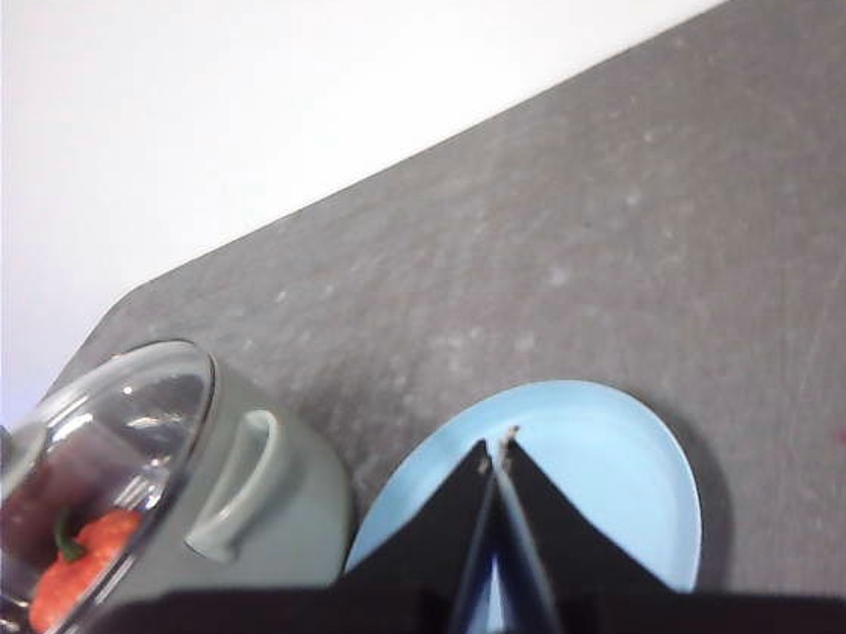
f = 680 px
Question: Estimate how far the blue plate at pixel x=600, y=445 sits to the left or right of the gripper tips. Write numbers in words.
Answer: Right: six centimetres

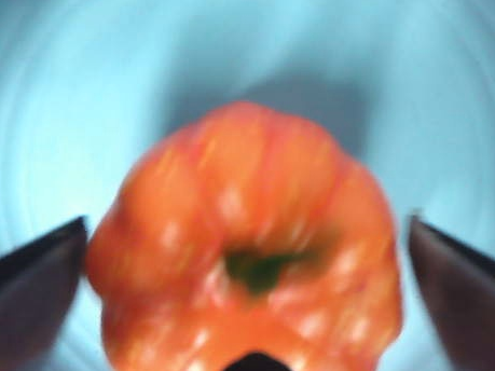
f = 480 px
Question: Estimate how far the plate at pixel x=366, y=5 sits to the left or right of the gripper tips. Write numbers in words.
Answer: Right: four centimetres

